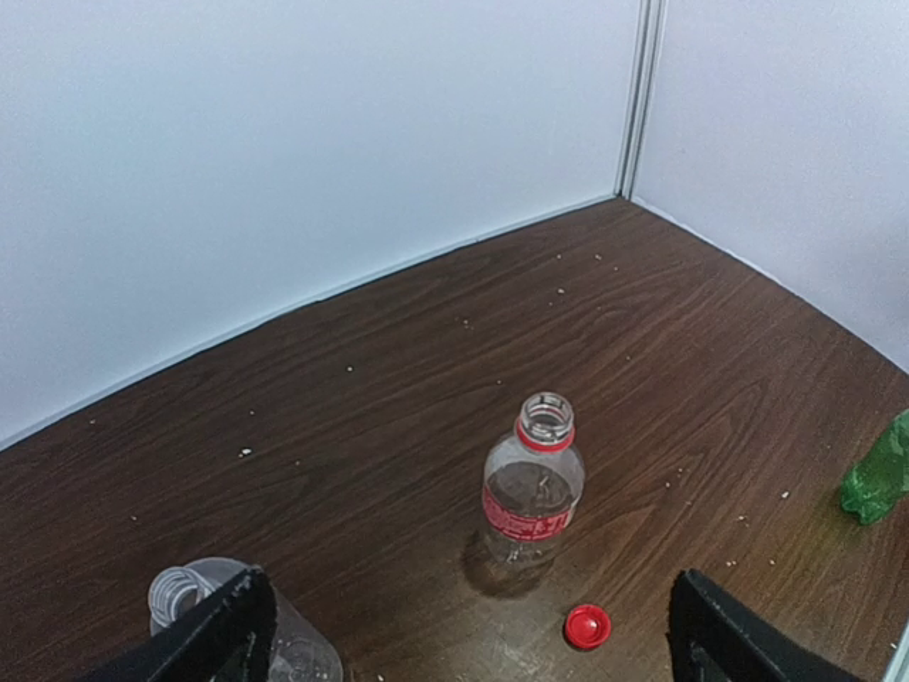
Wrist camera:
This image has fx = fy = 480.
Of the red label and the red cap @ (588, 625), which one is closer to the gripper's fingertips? The red label.
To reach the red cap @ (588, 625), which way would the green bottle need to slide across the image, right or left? Left.
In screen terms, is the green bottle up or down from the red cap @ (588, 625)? Up.
